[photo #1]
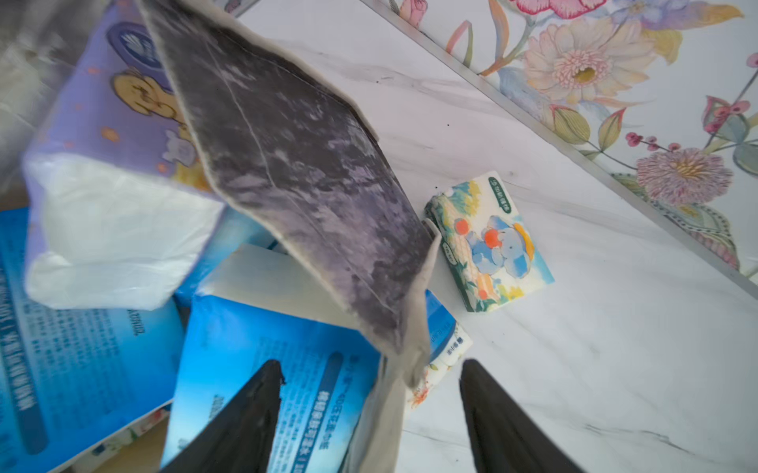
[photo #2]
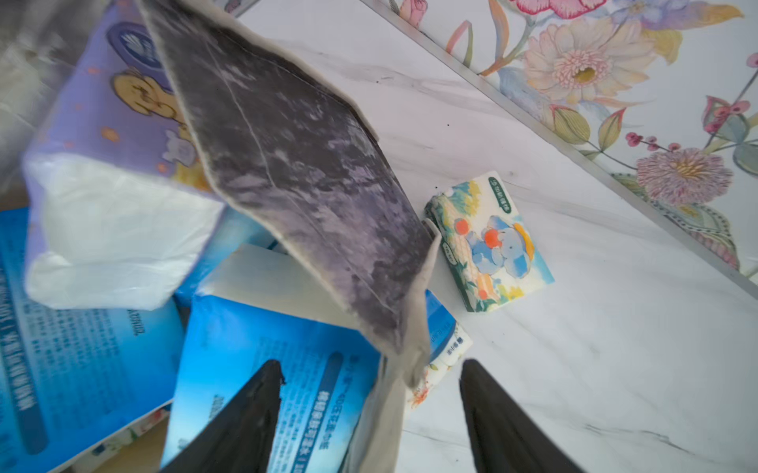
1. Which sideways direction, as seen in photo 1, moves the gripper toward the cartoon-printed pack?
right
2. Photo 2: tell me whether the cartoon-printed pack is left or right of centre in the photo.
right
